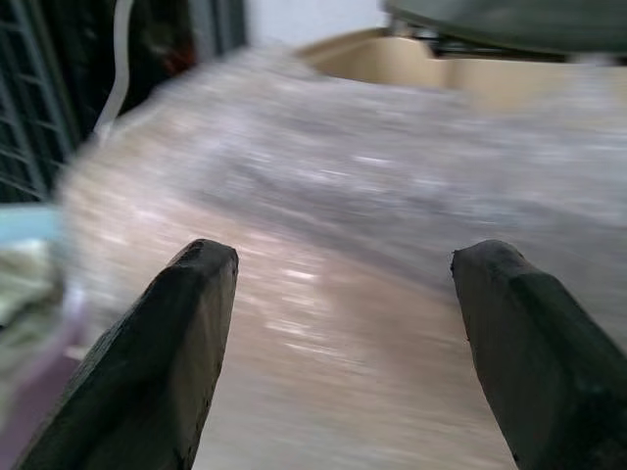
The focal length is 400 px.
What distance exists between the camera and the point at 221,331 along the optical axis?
8.8 centimetres

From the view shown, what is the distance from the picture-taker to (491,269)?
81 mm

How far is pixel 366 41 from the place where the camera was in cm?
42.3

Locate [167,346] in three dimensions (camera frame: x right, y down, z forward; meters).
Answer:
(-0.022, 0.017, 0.059)

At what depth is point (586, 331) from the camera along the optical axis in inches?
2.40

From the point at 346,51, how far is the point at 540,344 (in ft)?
1.345

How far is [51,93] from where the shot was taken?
3.291ft

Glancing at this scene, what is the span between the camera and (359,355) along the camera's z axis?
123mm

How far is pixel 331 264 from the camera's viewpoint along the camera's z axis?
12.5 cm

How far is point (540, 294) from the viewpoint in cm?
7.0

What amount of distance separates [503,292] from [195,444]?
0.064 metres

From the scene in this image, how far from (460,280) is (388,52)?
15.16 inches

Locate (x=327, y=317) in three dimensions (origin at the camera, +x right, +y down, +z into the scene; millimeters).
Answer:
(5, 29, 129)

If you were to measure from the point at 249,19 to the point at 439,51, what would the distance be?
1.539ft

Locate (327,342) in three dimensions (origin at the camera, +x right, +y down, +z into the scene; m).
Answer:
(0.005, 0.037, 0.129)

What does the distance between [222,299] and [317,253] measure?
4.5cm

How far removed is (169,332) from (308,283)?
73 mm

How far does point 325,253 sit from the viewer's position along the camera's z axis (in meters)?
0.126
